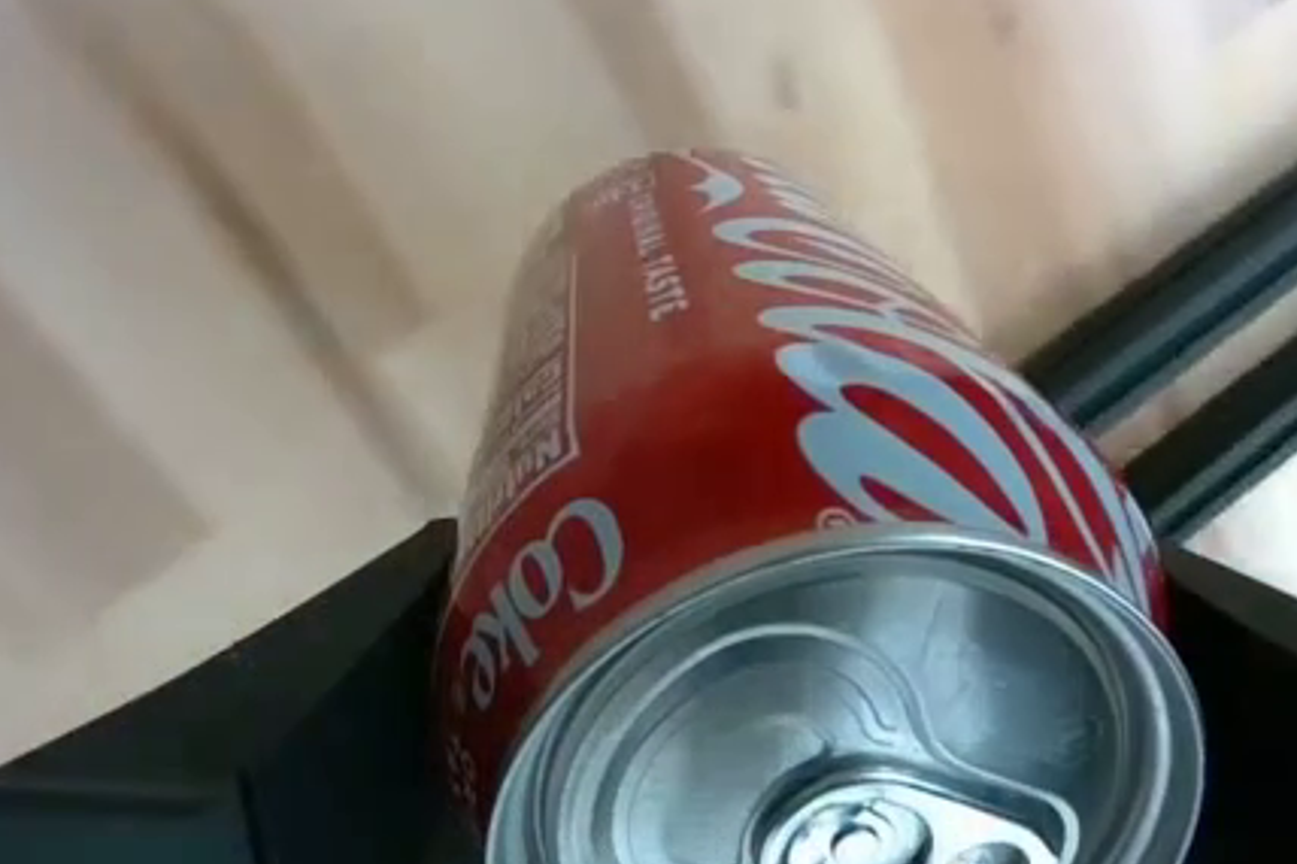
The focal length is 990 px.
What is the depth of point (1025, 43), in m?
0.24
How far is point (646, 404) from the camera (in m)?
0.08
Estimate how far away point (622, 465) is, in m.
0.07
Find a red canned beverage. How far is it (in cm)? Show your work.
Location: (819, 716)
Opposite edges: (459, 554), (1153, 554)
Size in the image = 1153 - 459 = 694 px
Real size ≈ 5.6 cm
Depth = focal length × real size / size in the image = 990 × 5.6 / 694 = 8.0 cm
